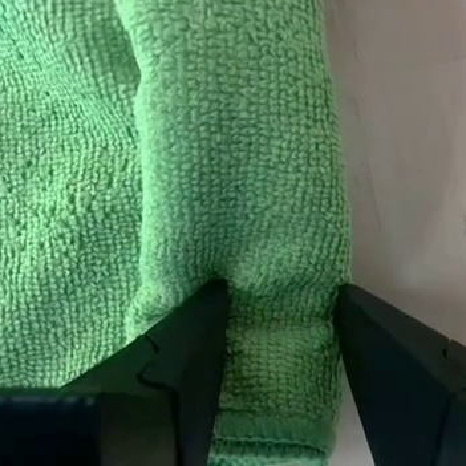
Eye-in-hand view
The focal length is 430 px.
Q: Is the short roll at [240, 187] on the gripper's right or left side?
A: left
